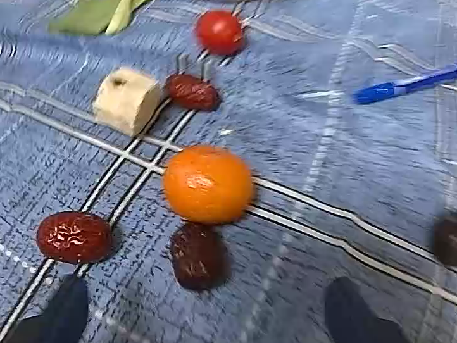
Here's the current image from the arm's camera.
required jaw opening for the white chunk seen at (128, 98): 2.9 centimeters
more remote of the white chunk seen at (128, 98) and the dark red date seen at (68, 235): the white chunk
